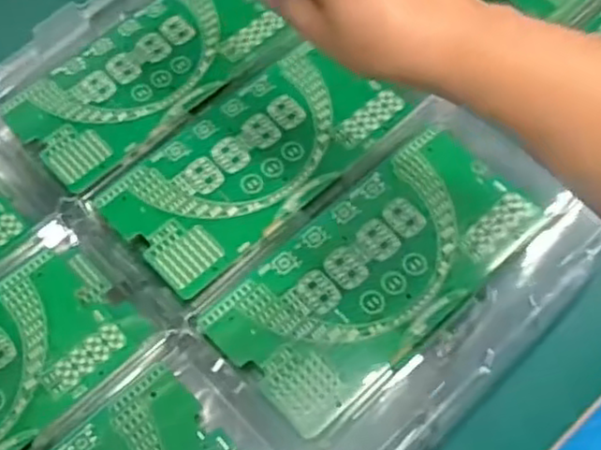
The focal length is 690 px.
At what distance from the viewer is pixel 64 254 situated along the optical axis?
51.2 cm

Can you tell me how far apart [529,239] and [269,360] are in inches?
8.04

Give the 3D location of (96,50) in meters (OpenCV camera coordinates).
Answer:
(-0.174, -0.148, 0.586)

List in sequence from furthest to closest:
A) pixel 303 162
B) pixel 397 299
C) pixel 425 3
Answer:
pixel 303 162 > pixel 397 299 > pixel 425 3

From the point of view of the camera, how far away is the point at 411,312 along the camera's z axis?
486 mm

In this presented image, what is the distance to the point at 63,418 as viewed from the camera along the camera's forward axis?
0.447m

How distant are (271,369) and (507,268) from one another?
0.597 feet

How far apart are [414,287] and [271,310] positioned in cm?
10.1

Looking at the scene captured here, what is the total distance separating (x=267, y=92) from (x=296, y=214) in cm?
11.3

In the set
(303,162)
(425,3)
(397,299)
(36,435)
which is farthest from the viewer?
(303,162)

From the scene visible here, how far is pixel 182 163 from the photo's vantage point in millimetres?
535

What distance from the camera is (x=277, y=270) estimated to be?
495mm

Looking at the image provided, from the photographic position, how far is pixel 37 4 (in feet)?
2.728

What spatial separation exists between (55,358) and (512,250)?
1.088 feet

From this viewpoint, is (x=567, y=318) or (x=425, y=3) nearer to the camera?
(x=425, y=3)

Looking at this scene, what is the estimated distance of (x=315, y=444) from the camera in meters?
0.443

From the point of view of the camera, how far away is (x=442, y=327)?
48.2 centimetres

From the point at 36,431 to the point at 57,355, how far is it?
0.182ft

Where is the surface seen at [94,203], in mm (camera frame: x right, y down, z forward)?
(-157, -16, 515)

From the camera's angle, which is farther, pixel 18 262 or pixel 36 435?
pixel 18 262

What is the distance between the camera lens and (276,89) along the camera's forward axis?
1.875ft

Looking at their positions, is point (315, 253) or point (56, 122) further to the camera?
point (56, 122)

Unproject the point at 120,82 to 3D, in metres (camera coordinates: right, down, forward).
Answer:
(-0.150, -0.118, 0.572)
